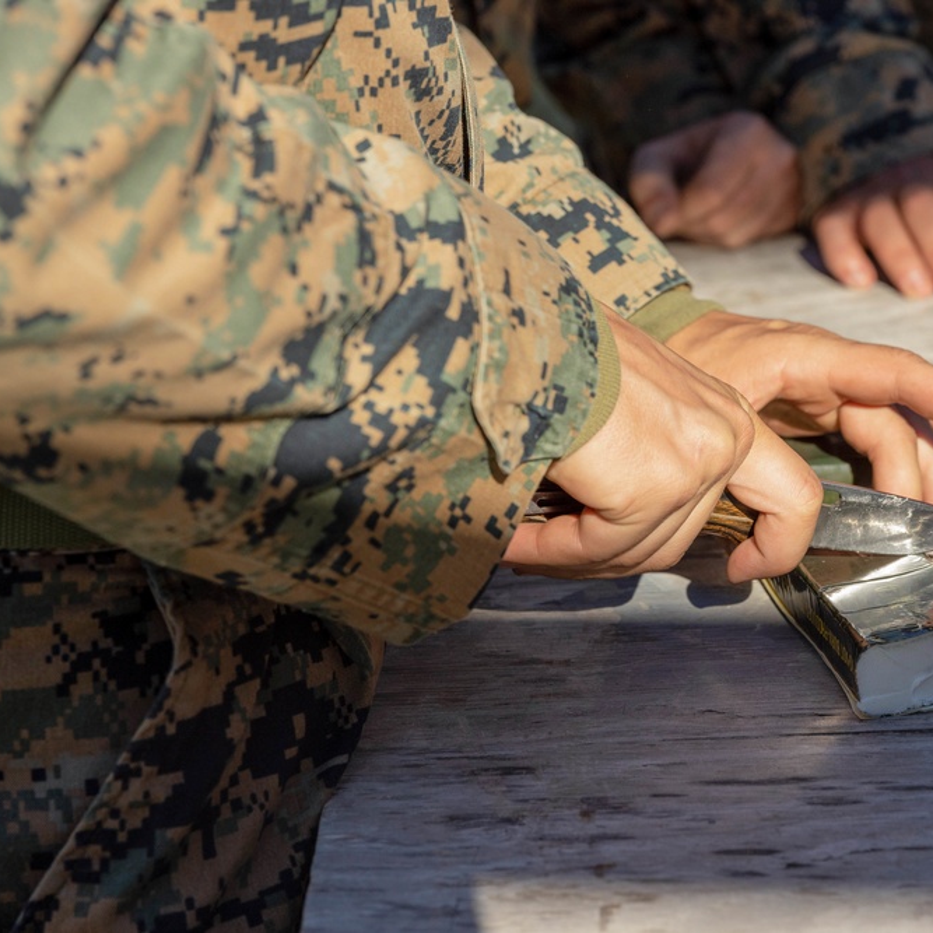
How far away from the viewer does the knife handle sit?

around 96.0cm

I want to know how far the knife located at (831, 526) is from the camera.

around 95.5cm

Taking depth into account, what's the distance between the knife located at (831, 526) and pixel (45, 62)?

around 41.8cm

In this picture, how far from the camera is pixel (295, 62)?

around 85.1cm

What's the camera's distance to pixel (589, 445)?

around 85.4cm

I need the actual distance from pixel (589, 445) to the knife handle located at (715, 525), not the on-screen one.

around 12.5cm

